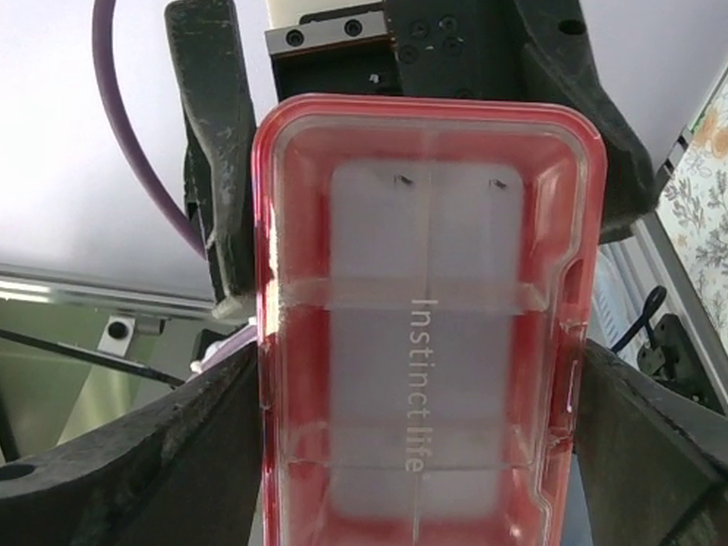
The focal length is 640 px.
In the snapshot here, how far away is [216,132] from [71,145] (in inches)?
24.48

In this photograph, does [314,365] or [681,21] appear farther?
[681,21]

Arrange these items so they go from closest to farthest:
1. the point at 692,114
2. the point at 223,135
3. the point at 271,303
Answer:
the point at 271,303 < the point at 223,135 < the point at 692,114

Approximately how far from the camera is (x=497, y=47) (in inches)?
7.84

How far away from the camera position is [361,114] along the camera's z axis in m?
0.118

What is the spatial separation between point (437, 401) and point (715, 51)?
619mm

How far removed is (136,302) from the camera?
33.59 inches

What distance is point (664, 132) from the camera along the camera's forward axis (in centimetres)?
66.6

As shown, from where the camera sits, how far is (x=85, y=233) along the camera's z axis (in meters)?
0.798

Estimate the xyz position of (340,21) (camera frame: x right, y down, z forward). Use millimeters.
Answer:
(-7, -85, 215)

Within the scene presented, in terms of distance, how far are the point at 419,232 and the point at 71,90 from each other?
2.124 feet

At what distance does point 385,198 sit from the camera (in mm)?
127

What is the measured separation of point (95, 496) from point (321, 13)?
0.191m

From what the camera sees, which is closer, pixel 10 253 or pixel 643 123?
pixel 643 123

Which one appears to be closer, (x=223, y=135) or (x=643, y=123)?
(x=223, y=135)

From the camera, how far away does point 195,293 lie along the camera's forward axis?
860 mm

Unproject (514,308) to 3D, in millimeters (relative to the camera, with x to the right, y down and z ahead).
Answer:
(31, 7, 129)

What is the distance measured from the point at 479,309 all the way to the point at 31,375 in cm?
358.5

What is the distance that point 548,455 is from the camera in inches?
5.22

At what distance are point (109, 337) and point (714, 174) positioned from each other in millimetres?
750

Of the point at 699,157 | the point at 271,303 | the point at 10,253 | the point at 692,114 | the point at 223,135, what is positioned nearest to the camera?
the point at 271,303

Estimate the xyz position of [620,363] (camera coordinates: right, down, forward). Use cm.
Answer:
(4.7, 1.7, 11.3)

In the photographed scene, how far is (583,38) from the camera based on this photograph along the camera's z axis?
173mm
